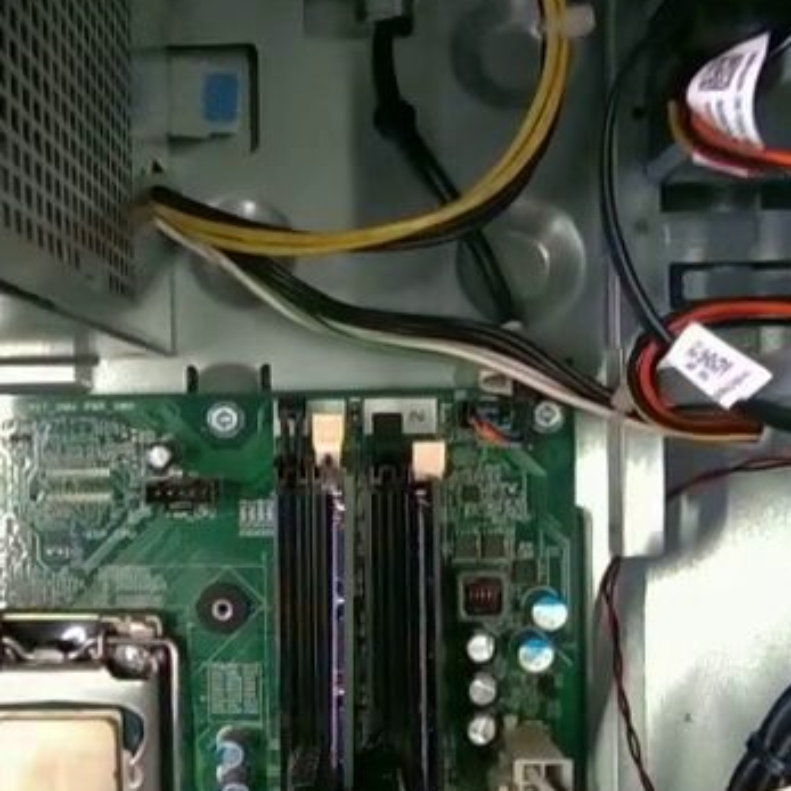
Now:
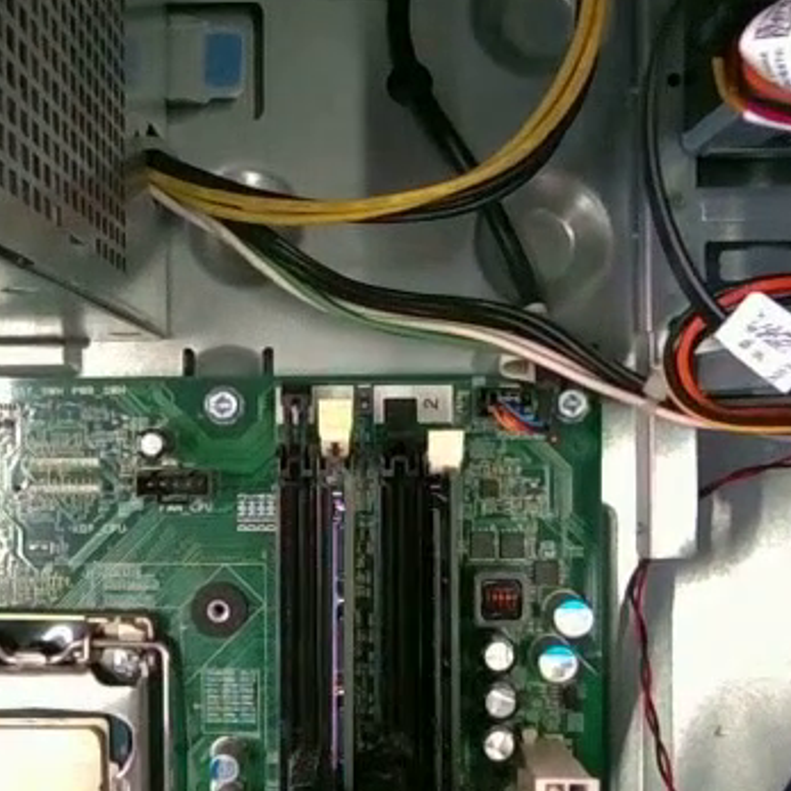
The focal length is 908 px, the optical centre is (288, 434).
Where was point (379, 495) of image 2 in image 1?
[369, 502]
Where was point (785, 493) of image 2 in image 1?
[748, 494]
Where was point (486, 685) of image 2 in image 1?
[469, 675]
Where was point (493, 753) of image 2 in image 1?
[476, 737]
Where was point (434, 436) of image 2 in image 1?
[418, 447]
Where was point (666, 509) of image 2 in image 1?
[636, 510]
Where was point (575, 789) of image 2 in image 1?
[550, 769]
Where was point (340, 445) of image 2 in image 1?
[333, 456]
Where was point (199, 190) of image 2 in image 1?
[200, 222]
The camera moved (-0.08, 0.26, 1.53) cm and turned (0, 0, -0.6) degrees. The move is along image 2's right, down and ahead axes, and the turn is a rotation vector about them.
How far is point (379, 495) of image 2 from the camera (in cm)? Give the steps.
In image 1: (369, 502)
Lens distortion: small
With the camera's turn undone = (369, 502) rotated by (0, 0, 0.6) degrees = (368, 503)
Shift in x = 368 - 379 = -11 px
Pixels from centre = 368 - 288 = 80 px
Depth = (focal length * move right - pixels from centre * move ahead) / shift = (908 * (-0.08) - 80 * 1.53) / (-11) = (-72.64 - 122.4) / (-11) = -195.04 / (-11) = 17.7 cm
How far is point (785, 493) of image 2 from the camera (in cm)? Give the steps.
In image 1: (748, 494)
Lens distortion: small
With the camera's turn undone = (748, 494) rotated by (0, 0, 0.6) degrees = (747, 499)
Shift in x = 747 - 785 = -38 px
Pixels from centre = 747 - 288 = 459 px
Depth = (focal length * move right - pixels from centre * move ahead) / shift = (908 * (-0.08) - 459 * 1.53) / (-38) = (-72.64 - 702.27) / (-38) = -774.91 / (-38) = 20.4 cm
